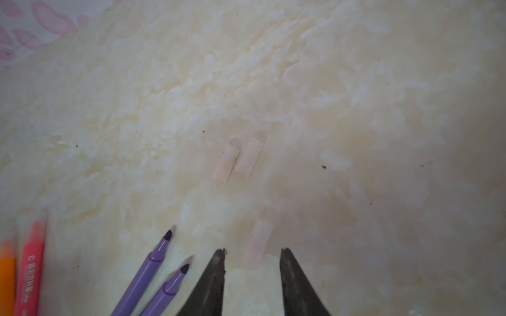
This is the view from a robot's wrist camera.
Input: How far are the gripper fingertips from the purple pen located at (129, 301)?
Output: 149 millimetres, roughly.
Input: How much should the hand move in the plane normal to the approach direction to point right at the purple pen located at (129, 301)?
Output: The gripper should go 111 millimetres to the left and 94 millimetres down.
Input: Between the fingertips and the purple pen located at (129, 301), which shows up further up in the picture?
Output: The fingertips are further up in the picture.
